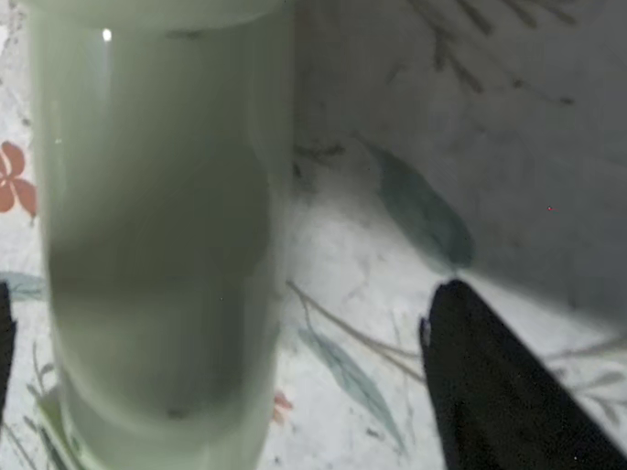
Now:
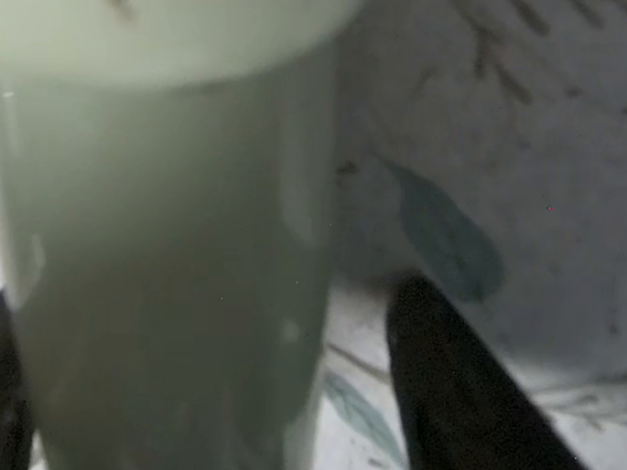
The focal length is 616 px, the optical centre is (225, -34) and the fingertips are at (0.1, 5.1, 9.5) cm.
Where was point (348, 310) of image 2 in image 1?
[339, 280]
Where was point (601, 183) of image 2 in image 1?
[549, 165]
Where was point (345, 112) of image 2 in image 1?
[331, 99]
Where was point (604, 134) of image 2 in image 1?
[547, 121]
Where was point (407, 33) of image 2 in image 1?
[378, 32]
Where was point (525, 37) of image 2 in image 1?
[474, 36]
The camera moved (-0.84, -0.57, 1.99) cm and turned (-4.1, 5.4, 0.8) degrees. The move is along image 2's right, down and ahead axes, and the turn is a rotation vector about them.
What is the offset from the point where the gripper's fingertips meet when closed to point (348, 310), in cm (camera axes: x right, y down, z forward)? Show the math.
Match in image 1: (339, 280)
Lens distortion: small
With the camera's turn undone = (339, 280) rotated by (4.1, -5.4, -0.8) degrees = (281, 222)
Disparity in y = 222 - 310 = -88 px
Pixels from centre = 222 - (-34) = 256 px
Depth = (focal length * move down - pixels from centre * move ahead) / disparity = (616 * (-0.57) - 256 * 1.99) / (-88) = (-351.12 - 509.44) / (-88) = -860.56 / (-88) = 9.8 cm
Right of the camera ~ 2.0 cm
Down from the camera ~ 5.1 cm
Offset = (right, down, depth) - fingertips = (2.0, 5.1, 9.8) - (0.1, 5.1, 9.5) = (1.9, 0.0, 0.3) cm
Between the fingers? yes
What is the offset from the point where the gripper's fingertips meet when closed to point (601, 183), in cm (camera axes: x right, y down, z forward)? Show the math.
Match in image 1: (549, 165)
Lens distortion: small
With the camera's turn undone = (549, 165) rotated by (4.1, -5.4, -0.8) degrees = (475, 106)
Disparity in x = 475 - 601 = -126 px
Pixels from centre = 475 - 225 = 250 px
Depth = (focal length * move right - pixels from centre * move ahead) / disparity = (616 * (-0.84) - 250 * 1.99) / (-126) = (-517.44 - 497.5) / (-126) = -1014.94 / (-126) = 8.1 cm
Right of the camera ~ 5.0 cm
Down from the camera ~ 2.7 cm
Offset = (right, down, depth) - fingertips = (5.0, 2.7, 8.1) - (0.1, 5.1, 9.5) = (4.9, -2.4, -1.4) cm
Between the fingers? no
